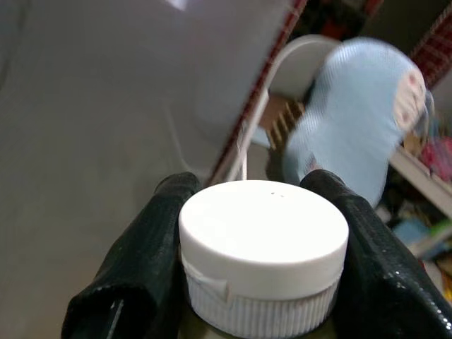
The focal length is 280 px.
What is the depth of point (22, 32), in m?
0.221
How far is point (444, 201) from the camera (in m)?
1.211
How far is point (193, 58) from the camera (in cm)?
28.9
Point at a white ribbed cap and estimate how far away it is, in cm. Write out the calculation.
Position in the image: (263, 244)
Opposite edges: (181, 259), (344, 259)
Apparent size = 344 - 181 = 163 px
True size ~ 3.4 cm
Distance from the camera = focal length * true size / apparent size = 280 * 3.4 / 163 = 5.8 cm
